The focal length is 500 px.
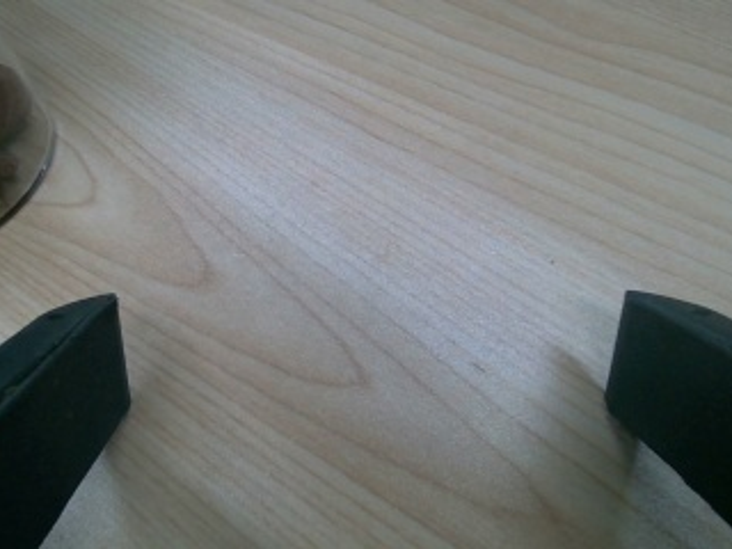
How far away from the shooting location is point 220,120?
0.411 feet

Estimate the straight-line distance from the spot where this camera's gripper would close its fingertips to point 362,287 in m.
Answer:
0.007

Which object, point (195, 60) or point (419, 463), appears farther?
point (195, 60)

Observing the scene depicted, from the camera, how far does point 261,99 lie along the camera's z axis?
0.424 feet

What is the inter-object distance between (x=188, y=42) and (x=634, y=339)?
0.435ft

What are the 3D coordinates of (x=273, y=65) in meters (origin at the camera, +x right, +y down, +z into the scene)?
(-0.026, -0.058, 0.136)

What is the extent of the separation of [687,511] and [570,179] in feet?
0.237

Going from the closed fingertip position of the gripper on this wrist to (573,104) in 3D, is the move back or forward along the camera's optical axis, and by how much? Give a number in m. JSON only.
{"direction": "forward", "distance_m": 0.023}

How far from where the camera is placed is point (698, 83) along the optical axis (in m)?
0.143

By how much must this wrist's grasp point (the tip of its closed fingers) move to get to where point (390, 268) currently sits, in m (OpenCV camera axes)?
(0.007, -0.008, -0.003)

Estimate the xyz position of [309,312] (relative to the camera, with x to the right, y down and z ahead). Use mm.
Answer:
(-12, 8, 104)

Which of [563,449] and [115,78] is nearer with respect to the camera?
[563,449]

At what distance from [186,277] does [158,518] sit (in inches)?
1.85

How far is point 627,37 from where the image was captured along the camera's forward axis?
0.491 ft

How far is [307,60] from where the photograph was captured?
0.137 m

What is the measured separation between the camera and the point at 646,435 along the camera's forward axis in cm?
8.0

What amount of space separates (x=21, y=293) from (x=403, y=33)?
0.121 m

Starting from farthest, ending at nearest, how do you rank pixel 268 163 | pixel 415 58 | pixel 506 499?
pixel 415 58 > pixel 268 163 > pixel 506 499

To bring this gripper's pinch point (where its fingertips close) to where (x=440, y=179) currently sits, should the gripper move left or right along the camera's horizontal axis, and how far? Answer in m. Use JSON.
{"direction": "right", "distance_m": 0.020}

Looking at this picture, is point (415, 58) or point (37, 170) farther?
point (415, 58)

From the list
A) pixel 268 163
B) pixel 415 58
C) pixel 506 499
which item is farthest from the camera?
pixel 415 58

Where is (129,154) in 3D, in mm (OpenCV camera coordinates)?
(-59, -30, 118)

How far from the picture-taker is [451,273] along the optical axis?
11.0 centimetres

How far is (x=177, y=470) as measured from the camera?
8.8 cm

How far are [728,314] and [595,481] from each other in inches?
1.90

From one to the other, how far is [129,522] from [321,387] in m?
0.041

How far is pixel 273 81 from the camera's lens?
0.436 ft
